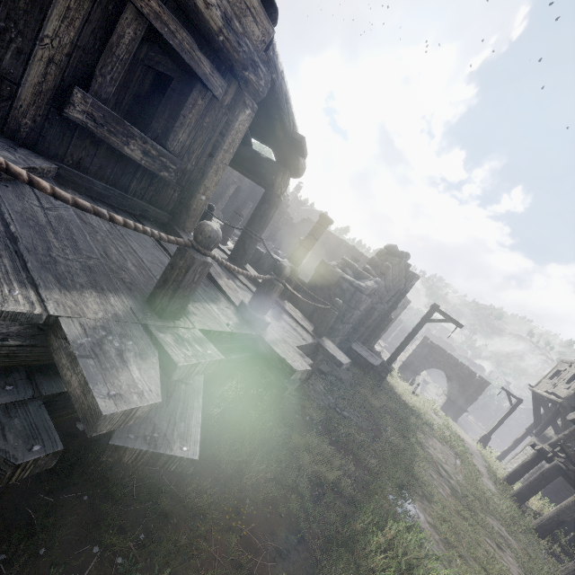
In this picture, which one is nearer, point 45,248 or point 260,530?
point 45,248

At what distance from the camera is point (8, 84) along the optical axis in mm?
2414

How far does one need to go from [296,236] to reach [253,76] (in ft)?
120

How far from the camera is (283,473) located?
4484mm

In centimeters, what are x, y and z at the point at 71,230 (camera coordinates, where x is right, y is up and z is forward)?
(-164, 43, 218)

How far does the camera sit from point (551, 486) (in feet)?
53.5

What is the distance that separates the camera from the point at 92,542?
2.41m

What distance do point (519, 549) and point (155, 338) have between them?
11060 mm

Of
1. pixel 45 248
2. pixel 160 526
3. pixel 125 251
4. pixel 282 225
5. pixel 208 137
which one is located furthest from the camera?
pixel 282 225

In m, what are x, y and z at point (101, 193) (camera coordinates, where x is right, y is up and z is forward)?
(-2.19, 1.10, 3.37)

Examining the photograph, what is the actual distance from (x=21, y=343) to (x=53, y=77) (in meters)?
2.65

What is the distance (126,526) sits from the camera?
2658mm

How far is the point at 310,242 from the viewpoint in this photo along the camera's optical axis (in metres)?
11.0

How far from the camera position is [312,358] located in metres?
7.06

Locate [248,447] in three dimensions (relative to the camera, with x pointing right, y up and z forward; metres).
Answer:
(-0.55, -2.26, 4.05)

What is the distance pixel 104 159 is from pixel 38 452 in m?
3.11

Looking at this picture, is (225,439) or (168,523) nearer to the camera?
(168,523)

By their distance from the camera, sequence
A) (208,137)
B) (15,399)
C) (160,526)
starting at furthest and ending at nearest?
(208,137), (160,526), (15,399)

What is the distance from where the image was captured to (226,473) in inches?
145

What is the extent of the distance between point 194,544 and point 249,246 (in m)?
4.78

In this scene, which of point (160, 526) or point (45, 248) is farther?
point (160, 526)

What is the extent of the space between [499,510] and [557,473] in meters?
5.44

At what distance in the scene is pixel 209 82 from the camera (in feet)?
11.5
